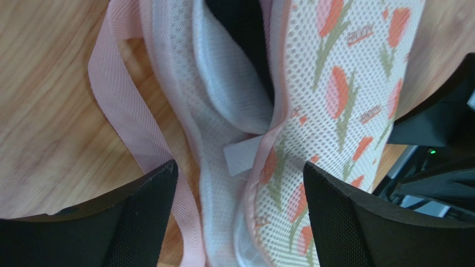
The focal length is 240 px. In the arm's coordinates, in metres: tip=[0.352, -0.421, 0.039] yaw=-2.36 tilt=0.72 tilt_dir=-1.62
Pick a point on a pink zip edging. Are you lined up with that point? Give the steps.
Pink zip edging: pixel (273, 139)
Going straight down, the gripper lands at: (239, 166)
Offset right in the picture ≈ 0.009 m
Offset up in the picture ≈ 0.023 m
Picture right, in the arm's axes = (cos(yaw), sin(yaw)) = (cos(-2.36), sin(-2.36)) = (-0.710, -0.704)
Picture up, in the arm's axes = (-sin(yaw), cos(yaw)) = (0.704, -0.710)
Move = offset right · picture right + offset up · picture up = 0.009 · (-0.710, -0.704) + 0.023 · (0.704, -0.710) = (0.010, -0.023) m
New position = tip + move = (0.352, -0.421) + (0.010, -0.023) = (0.362, -0.444) m
Length of the move = √(0.010² + (-0.023)²) = 0.025 m
Lined up (within 0.02 m)? 0.025 ≥ 0.02, so no
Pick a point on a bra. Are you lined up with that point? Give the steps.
Bra: pixel (226, 83)
Going straight down, the gripper lands at: (239, 166)
Offset right in the picture ≈ -0.005 m
Offset up in the picture ≈ 0.050 m
Picture right, in the arm's axes = (cos(yaw), sin(yaw)) = (cos(-2.36), sin(-2.36)) = (-0.710, -0.704)
Picture up, in the arm's axes = (-sin(yaw), cos(yaw)) = (0.704, -0.710)
Move = offset right · picture right + offset up · picture up = -0.005 · (-0.710, -0.704) + 0.050 · (0.704, -0.710) = (0.039, -0.032) m
New position = tip + move = (0.352, -0.421) + (0.039, -0.032) = (0.391, -0.453) m
Length of the move = √(0.039² + (-0.032)²) = 0.050 m
Lined up (within 0.02 m)? 0.050 ≥ 0.02, so no
